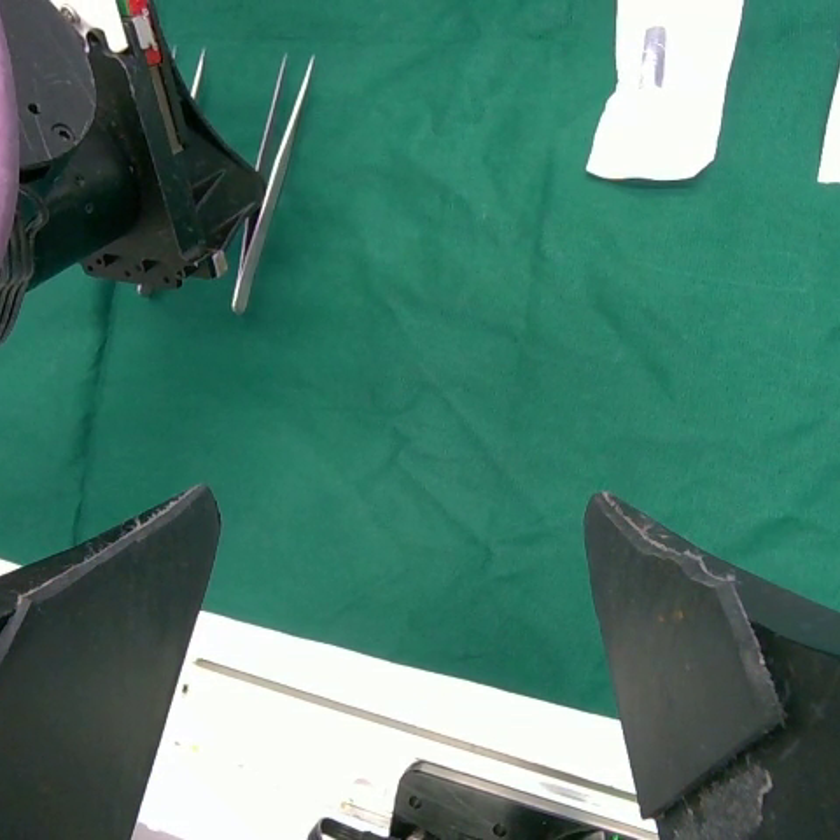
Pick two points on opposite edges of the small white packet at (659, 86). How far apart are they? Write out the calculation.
Physical span ≈ 4.5 cm
Endpoints: (619, 79), (724, 99)
Apparent span = √((724 − 619)² + (99 − 79)²) = 107 px
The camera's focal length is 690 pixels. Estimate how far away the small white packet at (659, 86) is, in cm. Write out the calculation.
Depth = focal length × physical span ÷ apparent span = 690 × 4.5 ÷ 107 = 29.0 cm
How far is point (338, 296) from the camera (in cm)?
33.7
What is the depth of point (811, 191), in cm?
28.2
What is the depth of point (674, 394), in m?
0.29
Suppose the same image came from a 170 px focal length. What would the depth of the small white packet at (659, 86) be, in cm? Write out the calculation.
Depth = focal length × physical span ÷ apparent span = 170 × 4.5 ÷ 107 = 7.1 cm
